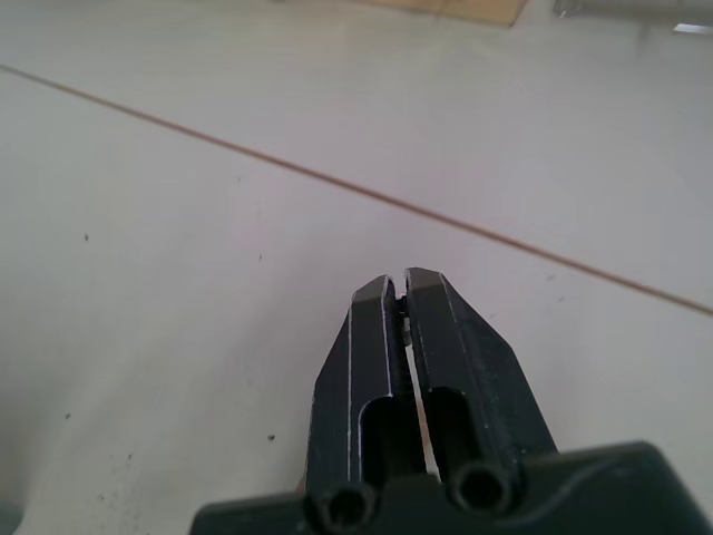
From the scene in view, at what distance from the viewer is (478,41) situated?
0.30 m

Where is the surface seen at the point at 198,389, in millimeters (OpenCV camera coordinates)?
(-47, 37, 130)

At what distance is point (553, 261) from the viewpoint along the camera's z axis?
17.6cm

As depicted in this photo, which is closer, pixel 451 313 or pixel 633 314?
pixel 451 313

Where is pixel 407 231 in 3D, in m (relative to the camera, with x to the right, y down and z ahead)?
(0.020, -0.014, 0.176)

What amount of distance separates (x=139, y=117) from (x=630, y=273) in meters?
0.23

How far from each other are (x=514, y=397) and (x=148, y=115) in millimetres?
213

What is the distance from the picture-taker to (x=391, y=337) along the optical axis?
75 mm

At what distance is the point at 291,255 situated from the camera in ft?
0.53

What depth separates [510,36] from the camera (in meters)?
0.30

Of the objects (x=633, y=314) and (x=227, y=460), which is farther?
(x=633, y=314)

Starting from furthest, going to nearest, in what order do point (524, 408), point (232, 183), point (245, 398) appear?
point (232, 183) → point (245, 398) → point (524, 408)

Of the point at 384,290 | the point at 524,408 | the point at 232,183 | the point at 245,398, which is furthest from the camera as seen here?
the point at 232,183

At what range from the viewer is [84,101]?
0.741 feet

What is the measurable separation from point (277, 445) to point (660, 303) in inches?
5.96

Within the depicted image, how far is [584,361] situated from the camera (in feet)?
0.48

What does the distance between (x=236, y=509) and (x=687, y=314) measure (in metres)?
0.18

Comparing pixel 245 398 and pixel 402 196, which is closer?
pixel 245 398

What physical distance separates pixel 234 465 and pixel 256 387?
2.2 cm

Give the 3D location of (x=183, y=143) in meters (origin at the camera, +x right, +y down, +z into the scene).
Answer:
(-0.079, -0.056, 0.196)

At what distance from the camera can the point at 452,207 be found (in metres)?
0.19

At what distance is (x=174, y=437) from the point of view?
124mm

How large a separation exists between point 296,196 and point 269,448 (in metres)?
0.10
